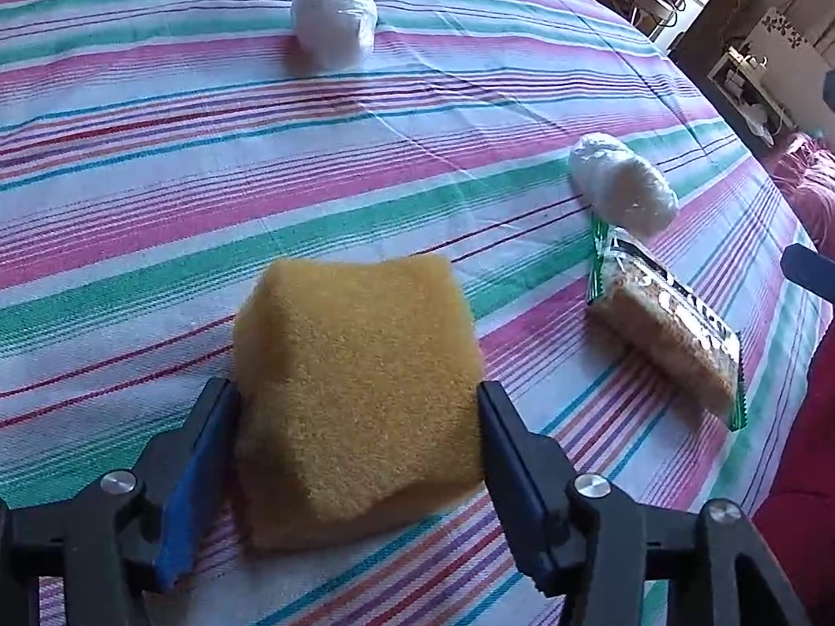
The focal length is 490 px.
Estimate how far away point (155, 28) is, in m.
0.21
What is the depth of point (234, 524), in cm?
10.5
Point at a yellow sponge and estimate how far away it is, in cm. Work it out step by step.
Location: (355, 362)
Edge pixels: (242, 405), (475, 398)
Apparent size = √((475 - 242)² + (405 - 398)²) = 233 px
True size ≈ 5.3 cm
Depth = focal length × true size / apparent size = 490 × 5.3 / 233 = 11.1 cm
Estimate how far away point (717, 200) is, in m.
0.33
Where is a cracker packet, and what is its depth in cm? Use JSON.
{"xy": [640, 301], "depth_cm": 17.5}
